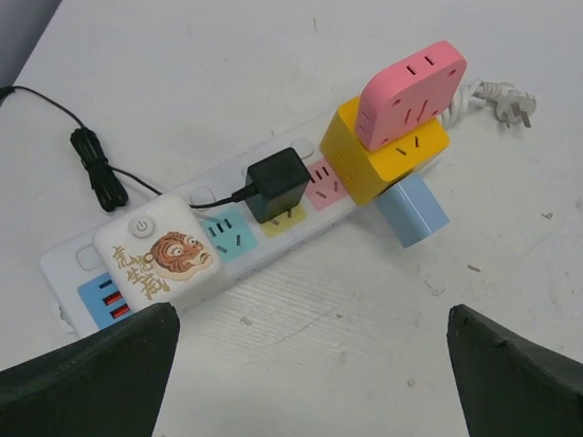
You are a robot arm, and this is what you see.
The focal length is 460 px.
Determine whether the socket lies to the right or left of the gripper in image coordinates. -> Left.
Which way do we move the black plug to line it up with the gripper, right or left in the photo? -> Right.
